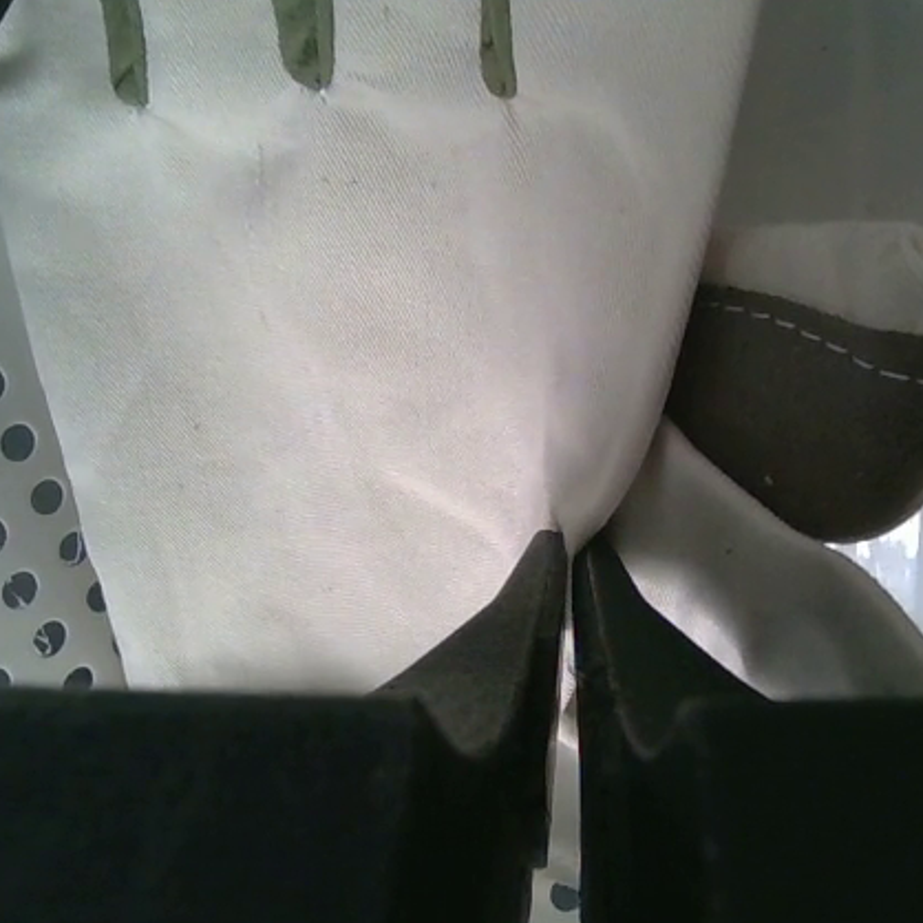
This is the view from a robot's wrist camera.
Is 50 millimeters of forward travel too little to carry the fingertips to the point where they line up with the fabric at pixel (354,325)? Answer yes or no.
no
To close up the space between the gripper and the fabric at pixel (354,325), which way should the gripper move sideways?
left
